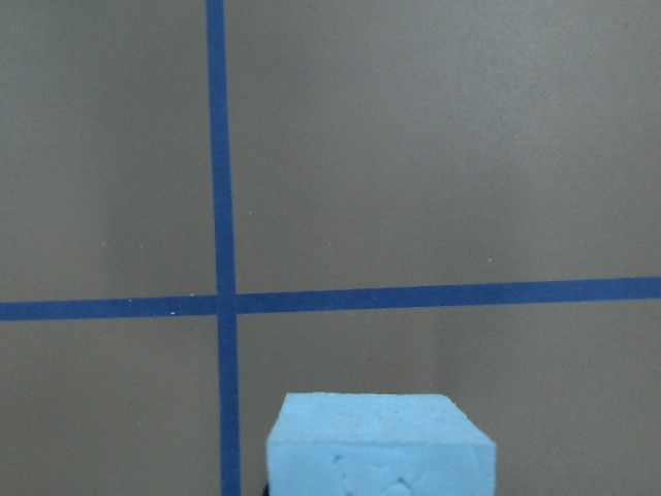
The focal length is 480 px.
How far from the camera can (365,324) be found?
0.234 meters

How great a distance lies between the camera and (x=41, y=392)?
249 mm

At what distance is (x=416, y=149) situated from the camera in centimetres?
24.1

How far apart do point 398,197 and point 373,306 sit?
0.056 m

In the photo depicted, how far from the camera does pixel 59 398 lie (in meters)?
0.248

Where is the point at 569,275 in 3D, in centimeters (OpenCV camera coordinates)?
(11.3, 1.4, 22.6)

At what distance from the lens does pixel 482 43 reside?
0.244 m

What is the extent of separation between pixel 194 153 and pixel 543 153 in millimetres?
178

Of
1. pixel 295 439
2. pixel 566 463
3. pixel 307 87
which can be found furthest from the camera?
pixel 307 87

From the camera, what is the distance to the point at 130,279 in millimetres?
250

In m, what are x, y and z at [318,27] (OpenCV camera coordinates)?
(-0.006, -0.117, 0.255)

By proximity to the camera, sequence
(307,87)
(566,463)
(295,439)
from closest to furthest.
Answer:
1. (295,439)
2. (566,463)
3. (307,87)

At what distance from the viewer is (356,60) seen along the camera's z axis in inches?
9.85

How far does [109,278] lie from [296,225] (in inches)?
4.07

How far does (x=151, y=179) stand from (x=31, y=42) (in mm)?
113

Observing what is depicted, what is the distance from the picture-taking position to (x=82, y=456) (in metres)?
0.243

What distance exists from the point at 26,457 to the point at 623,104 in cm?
35.1

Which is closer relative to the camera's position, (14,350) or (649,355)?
(649,355)

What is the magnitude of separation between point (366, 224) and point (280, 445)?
0.152 metres

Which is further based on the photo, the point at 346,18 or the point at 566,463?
the point at 346,18

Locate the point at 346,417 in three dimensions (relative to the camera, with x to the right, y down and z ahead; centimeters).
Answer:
(0.4, 4.1, 11.4)

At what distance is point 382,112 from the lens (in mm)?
245
